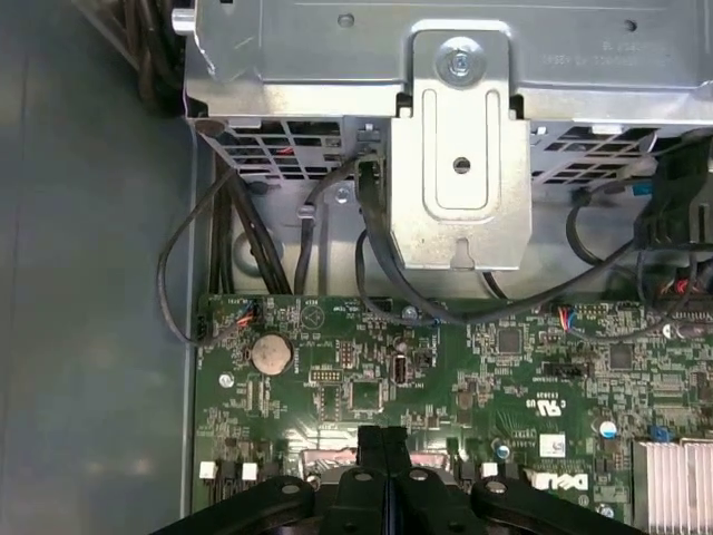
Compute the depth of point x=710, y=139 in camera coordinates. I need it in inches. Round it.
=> Looks like 6 inches.
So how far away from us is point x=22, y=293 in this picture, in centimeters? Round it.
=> The camera is 11 centimeters from point x=22, y=293.
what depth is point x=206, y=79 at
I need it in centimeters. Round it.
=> The depth is 16 centimeters.
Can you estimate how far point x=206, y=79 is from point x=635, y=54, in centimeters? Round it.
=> About 15 centimeters, straight-line.
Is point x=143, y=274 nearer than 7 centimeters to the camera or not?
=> Nope
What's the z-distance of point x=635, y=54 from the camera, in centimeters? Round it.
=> Maybe 15 centimeters.
